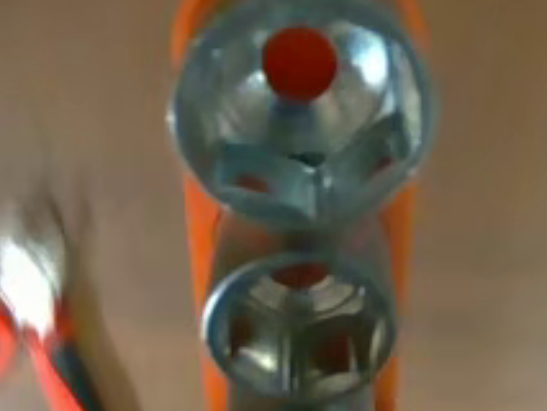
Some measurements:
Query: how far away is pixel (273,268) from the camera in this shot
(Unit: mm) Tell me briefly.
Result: Estimated at 64 mm.
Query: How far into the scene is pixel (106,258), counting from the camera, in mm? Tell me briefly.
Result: Depth: 253 mm.
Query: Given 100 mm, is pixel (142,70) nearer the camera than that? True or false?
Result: false
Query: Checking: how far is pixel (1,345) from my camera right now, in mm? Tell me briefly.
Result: About 264 mm from the camera.
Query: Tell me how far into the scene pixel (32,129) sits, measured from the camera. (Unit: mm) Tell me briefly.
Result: Roughly 246 mm from the viewpoint.
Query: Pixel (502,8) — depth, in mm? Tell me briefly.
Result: Roughly 222 mm.
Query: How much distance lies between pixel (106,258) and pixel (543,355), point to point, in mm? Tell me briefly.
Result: Looks like 133 mm.
